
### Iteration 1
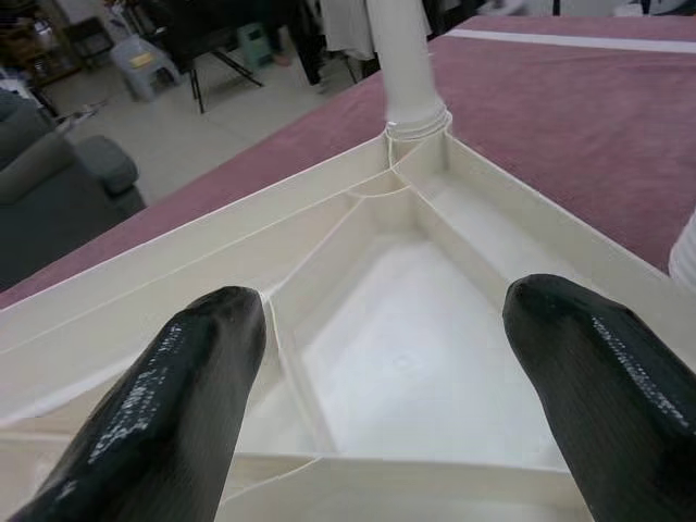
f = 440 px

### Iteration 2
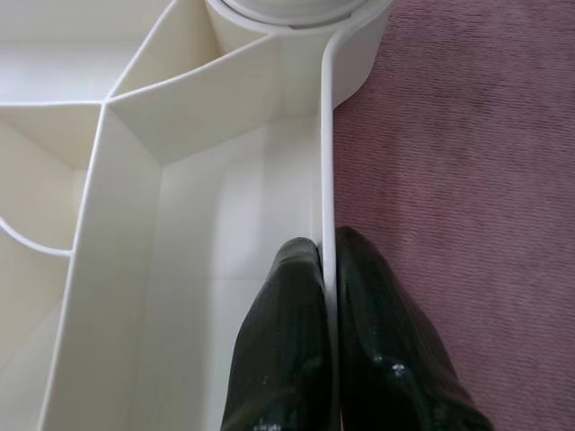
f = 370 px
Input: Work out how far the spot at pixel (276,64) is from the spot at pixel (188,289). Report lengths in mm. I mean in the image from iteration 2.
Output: 90 millimeters.
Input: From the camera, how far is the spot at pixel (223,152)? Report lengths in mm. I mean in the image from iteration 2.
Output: 159 millimeters.
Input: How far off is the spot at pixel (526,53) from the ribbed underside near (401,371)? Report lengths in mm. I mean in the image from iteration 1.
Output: 432 millimeters.
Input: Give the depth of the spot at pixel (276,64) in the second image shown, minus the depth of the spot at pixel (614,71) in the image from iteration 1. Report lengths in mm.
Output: -271 millimeters.
